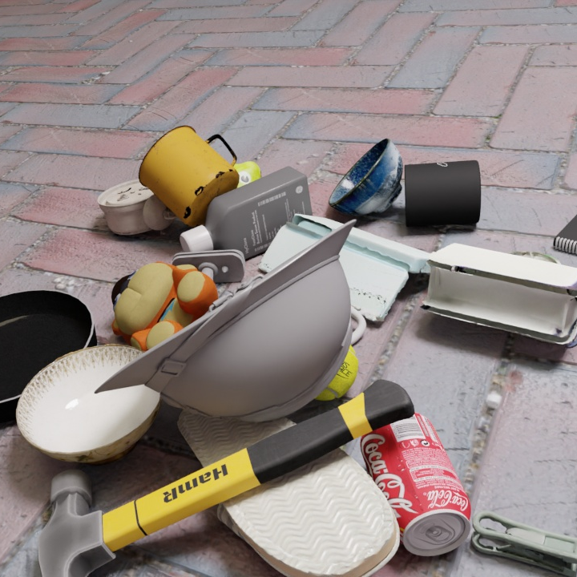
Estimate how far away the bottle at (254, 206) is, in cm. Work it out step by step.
Edges: (182, 250), (309, 194)
Real span ~ 17.9 cm
Apparent span = sqrt((309 - 182)**2 + (250 - 194)**2) = 139 px
Focal length ~ 740 px
Distance from the camera = focal length * real span / apparent span = 740 * 17.9 / 139 = 95.3 cm
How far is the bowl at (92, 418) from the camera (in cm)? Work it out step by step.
Edges: (16, 405), (159, 405)
Real span ~ 13.8 cm
Apparent span = 159 - 16 = 143 px
Distance from the camera = focal length * real span / apparent span = 740 * 13.8 / 143 = 71.4 cm
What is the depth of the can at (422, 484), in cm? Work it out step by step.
Edges: (389, 425), (451, 551)
Real span ~ 11.2 cm
Apparent span = sqrt((451 - 389)**2 + (551 - 425)**2) = 140 px
Distance from the camera = focal length * real span / apparent span = 740 * 11.2 / 140 = 59.2 cm
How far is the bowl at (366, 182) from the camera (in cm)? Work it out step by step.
Edges: (394, 143), (333, 208)
Real span ~ 11.7 cm
Apparent span = sqrt((394 - 333)**2 + (208 - 143)**2) = 89 px
Distance from the camera = focal length * real span / apparent span = 740 * 11.7 / 89 = 97.3 cm
